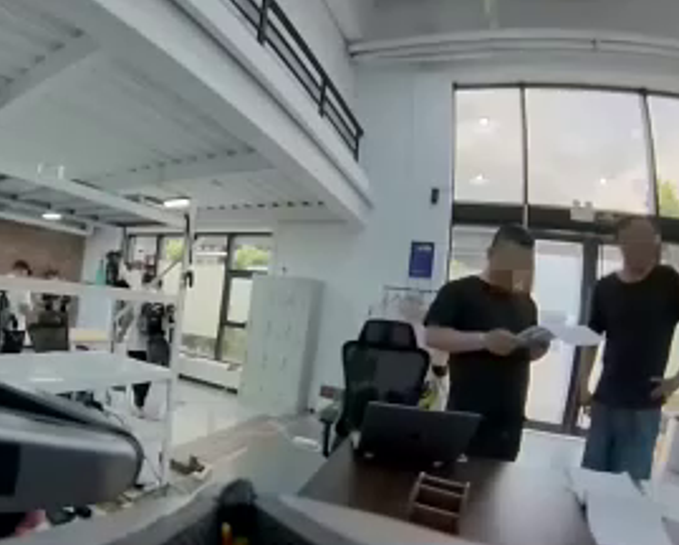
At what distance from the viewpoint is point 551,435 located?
426.2 cm

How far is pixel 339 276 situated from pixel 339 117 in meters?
1.854

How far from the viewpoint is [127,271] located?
1.726m

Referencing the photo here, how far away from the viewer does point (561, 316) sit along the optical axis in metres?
4.265

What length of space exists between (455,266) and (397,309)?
0.919 meters

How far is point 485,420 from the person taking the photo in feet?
4.801

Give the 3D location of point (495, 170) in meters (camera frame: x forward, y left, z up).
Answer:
(4.694, -1.941, 1.247)

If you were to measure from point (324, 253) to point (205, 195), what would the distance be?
1703 mm

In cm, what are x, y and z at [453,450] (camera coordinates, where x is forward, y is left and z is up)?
(100.4, -32.8, -47.9)

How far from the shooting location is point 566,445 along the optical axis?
12.992ft

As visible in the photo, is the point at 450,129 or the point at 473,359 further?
the point at 450,129

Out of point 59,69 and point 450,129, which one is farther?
point 450,129

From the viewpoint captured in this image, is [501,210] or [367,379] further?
[501,210]

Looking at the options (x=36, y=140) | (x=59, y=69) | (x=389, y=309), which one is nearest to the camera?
(x=59, y=69)

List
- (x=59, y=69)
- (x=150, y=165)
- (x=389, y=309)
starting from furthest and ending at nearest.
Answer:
1. (x=389, y=309)
2. (x=150, y=165)
3. (x=59, y=69)

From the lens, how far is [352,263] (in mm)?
4692

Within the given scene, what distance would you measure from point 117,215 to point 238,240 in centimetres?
354.3

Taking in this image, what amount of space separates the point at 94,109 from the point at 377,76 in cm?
366.9

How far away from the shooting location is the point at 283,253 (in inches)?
195.24

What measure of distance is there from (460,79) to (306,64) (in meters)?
2.337

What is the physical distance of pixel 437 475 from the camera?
985mm

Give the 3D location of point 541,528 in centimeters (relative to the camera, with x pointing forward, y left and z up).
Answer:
(73.4, -47.8, -54.7)

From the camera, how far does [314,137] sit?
3020 mm
